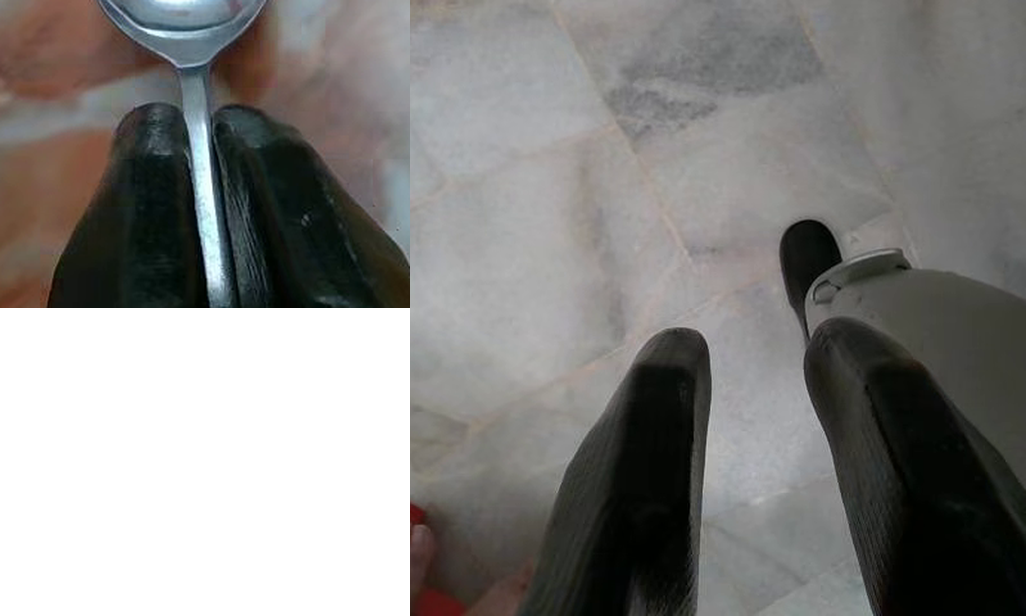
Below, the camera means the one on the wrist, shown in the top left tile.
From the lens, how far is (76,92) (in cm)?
13.7

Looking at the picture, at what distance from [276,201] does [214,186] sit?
2.7 centimetres

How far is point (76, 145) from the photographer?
5.19 inches

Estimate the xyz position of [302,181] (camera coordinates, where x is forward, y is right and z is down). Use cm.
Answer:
(7.6, 1.2, 0.3)

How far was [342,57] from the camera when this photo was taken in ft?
0.433

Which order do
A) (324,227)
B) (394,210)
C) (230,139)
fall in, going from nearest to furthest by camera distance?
(324,227), (230,139), (394,210)

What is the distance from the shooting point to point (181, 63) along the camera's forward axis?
12.3cm

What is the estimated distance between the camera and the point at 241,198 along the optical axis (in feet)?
0.269

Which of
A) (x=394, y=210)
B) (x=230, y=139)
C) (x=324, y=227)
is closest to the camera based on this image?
(x=324, y=227)

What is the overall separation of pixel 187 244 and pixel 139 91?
0.242 feet

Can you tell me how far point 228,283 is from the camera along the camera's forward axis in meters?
0.084

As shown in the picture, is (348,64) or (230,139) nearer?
(230,139)

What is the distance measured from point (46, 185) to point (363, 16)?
0.081 metres

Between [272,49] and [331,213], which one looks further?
[272,49]

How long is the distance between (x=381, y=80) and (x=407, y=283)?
0.069 metres

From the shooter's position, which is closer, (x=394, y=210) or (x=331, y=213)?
(x=331, y=213)

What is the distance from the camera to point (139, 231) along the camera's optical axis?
67 mm

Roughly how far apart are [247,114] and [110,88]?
44mm

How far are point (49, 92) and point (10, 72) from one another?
0.044 feet

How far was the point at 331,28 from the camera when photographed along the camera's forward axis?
135 millimetres

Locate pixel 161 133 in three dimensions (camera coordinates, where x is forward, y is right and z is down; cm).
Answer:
(9.0, -0.7, -0.3)

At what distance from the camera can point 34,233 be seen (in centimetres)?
12.4

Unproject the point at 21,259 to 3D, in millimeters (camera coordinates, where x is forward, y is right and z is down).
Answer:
(123, -38, 22)
